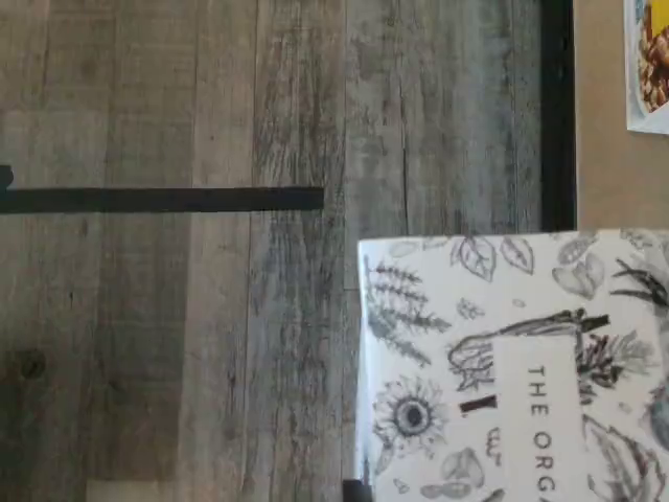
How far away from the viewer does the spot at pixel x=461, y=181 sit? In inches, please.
19.3
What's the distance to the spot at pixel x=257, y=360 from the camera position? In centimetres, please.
47.0
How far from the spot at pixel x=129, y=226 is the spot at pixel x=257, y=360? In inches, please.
5.6
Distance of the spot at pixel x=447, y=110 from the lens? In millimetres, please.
498
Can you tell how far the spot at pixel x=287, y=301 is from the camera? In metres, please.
0.476
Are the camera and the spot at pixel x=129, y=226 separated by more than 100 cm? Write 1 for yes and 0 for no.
0
